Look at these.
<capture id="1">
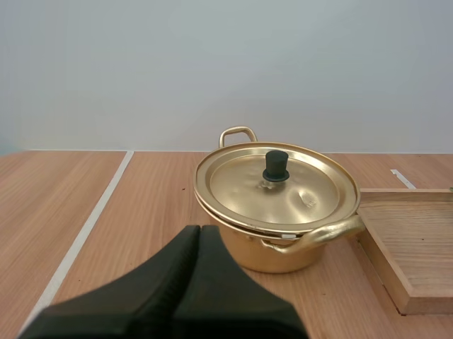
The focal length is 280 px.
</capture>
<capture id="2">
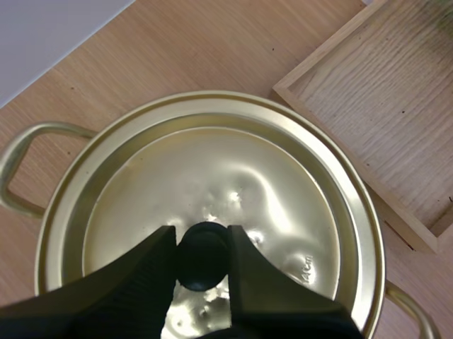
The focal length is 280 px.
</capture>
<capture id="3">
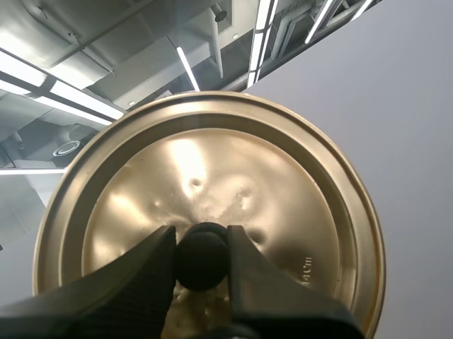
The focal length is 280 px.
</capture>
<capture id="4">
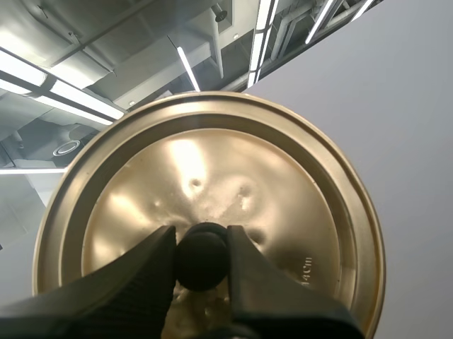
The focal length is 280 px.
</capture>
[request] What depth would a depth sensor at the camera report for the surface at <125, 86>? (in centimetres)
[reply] 272.1 cm
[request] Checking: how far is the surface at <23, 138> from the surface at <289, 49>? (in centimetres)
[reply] 309.0 cm
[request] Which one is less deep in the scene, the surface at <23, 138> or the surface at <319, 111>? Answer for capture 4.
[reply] the surface at <319, 111>
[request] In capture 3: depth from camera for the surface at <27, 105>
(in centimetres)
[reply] 216.8 cm
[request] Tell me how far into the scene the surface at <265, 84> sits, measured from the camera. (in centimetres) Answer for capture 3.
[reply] 46.9 cm
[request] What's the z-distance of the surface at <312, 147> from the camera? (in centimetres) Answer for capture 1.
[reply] 49.9 cm
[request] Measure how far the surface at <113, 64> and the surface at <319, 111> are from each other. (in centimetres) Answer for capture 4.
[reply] 233.1 cm
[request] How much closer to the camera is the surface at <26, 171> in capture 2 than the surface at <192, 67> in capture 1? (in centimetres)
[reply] 20.3 cm
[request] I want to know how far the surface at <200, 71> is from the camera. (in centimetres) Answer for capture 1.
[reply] 42.7 cm
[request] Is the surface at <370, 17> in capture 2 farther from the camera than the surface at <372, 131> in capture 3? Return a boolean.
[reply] false
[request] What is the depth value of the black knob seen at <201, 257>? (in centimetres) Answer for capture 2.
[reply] 11.5 cm
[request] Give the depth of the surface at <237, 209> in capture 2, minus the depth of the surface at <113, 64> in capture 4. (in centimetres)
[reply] -218.7 cm
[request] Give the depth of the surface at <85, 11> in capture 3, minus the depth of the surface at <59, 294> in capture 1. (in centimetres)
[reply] 148.9 cm
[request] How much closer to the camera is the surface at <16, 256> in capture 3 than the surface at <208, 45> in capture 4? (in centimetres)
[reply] 221.5 cm
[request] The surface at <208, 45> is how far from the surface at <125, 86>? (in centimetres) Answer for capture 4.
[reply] 91.4 cm
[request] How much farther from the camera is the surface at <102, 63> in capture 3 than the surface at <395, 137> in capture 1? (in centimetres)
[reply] 175.8 cm
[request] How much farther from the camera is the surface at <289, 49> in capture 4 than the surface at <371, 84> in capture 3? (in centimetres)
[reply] 296.5 cm
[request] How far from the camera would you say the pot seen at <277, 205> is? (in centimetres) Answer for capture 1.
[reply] 25.3 cm
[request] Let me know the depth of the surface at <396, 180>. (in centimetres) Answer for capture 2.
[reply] 20.4 cm
